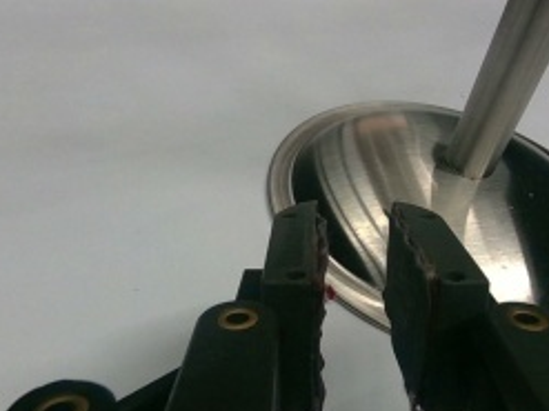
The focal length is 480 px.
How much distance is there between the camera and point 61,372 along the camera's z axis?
0.127 meters

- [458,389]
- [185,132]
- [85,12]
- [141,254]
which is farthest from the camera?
[85,12]

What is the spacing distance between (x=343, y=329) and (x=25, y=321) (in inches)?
3.54

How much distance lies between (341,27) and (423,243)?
0.875ft

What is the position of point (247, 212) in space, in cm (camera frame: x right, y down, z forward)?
(-0.9, 0.3, 17.9)

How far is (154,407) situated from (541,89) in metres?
0.296

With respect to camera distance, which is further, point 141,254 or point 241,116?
point 241,116

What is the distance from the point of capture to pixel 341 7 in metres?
0.348

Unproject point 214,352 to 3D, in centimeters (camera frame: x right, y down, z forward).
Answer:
(-0.8, 2.0, 6.4)

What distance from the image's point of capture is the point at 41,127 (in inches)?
8.10

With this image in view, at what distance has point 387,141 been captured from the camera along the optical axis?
216 millimetres

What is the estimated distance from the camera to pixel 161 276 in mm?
153

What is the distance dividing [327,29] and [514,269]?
0.210 m

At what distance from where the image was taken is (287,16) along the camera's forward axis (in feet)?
1.067

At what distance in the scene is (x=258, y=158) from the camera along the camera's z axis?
20.4cm

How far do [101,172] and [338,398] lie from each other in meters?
0.122

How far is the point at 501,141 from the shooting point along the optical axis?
0.536 feet

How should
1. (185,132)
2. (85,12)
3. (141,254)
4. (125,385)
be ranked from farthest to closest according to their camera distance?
(85,12), (185,132), (141,254), (125,385)

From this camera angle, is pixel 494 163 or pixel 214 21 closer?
pixel 494 163

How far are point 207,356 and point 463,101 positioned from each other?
0.794ft

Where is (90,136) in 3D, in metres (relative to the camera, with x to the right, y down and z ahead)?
(-0.075, -0.028, 0.205)

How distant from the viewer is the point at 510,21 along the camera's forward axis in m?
0.145

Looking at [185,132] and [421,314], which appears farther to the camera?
[185,132]
